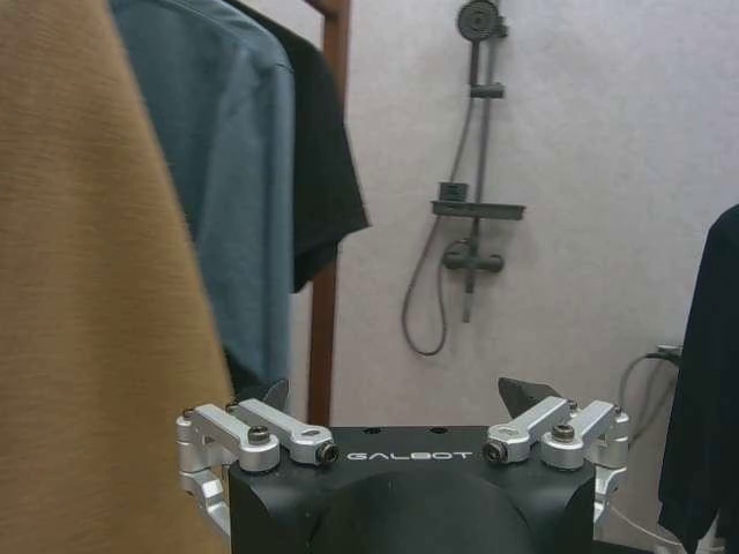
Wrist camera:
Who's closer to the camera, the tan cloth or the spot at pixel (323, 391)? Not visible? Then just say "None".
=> The tan cloth
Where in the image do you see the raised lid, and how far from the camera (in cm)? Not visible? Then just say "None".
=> None
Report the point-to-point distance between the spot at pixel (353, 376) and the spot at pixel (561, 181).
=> 97cm
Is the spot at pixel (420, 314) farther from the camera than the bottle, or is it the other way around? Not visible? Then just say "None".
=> None
